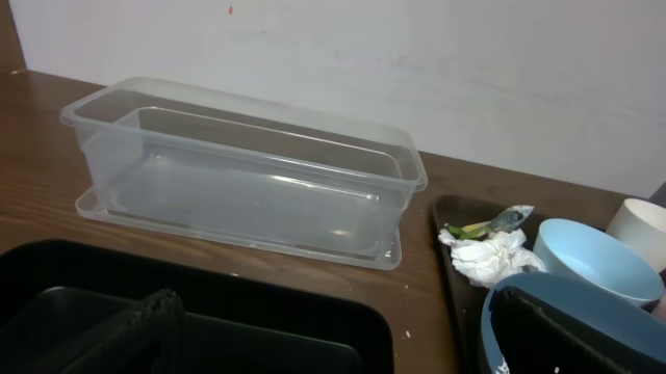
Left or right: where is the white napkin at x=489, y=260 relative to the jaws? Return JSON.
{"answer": "right"}
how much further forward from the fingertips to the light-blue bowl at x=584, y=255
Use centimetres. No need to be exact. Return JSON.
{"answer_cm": 25}
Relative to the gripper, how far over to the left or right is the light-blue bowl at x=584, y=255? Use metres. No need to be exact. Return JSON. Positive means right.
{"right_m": 0.30}
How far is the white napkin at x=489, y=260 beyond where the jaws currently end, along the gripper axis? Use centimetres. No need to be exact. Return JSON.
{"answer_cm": 21}
